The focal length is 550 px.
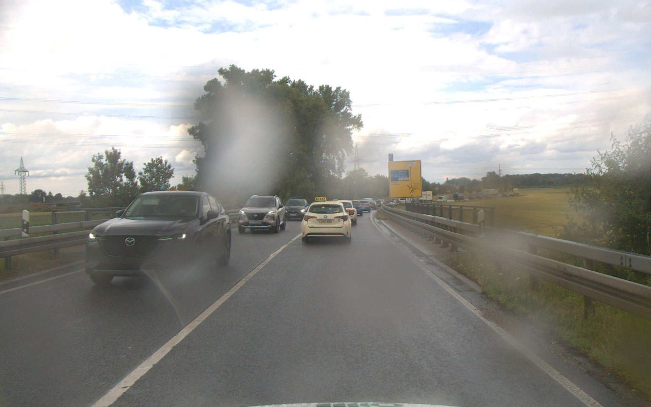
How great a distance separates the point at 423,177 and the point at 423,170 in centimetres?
87

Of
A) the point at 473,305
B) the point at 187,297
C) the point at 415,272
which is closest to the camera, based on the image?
the point at 473,305

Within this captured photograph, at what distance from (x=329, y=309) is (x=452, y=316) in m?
1.69

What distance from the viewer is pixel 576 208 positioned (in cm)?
1087

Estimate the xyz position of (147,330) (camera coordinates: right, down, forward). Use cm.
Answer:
(-219, 149, 655)

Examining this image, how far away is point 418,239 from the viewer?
19577 mm

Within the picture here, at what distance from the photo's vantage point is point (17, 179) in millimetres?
11725

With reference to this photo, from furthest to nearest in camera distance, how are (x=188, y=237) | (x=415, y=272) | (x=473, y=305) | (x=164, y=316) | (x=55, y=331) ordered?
1. (x=415, y=272)
2. (x=188, y=237)
3. (x=473, y=305)
4. (x=164, y=316)
5. (x=55, y=331)

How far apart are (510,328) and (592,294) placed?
3.32 feet

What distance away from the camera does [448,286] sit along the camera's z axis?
985cm

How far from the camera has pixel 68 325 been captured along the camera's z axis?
6.85 m

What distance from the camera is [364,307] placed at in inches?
317

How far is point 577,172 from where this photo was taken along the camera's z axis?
10.7m

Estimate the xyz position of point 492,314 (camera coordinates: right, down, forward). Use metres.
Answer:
(2.19, 1.48, 7.44)

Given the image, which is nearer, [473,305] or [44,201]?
[473,305]

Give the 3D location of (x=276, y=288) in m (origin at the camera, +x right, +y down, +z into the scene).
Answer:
(-0.96, 1.49, 9.73)

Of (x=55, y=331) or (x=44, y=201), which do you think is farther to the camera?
(x=44, y=201)

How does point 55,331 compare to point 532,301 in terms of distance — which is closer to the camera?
point 55,331

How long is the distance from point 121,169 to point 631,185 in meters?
61.3

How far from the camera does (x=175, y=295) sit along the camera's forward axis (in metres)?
8.80

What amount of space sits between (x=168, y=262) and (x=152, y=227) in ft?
2.30

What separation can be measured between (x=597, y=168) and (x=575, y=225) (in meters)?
1.84

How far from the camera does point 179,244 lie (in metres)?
10.3
